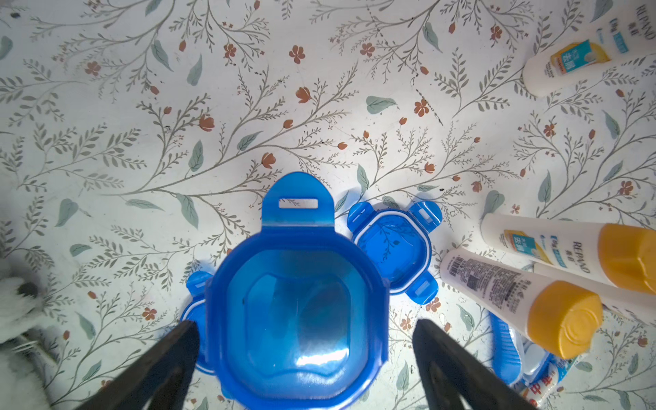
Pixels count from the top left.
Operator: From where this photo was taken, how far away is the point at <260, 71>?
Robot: 9.2 inches.
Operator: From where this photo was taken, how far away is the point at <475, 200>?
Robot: 9.4 inches.
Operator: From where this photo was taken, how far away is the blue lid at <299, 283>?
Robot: 4.2 inches.
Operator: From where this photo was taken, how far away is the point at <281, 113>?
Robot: 9.3 inches.
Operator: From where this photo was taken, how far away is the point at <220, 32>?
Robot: 9.2 inches.
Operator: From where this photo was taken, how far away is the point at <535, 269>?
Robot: 9.7 inches.
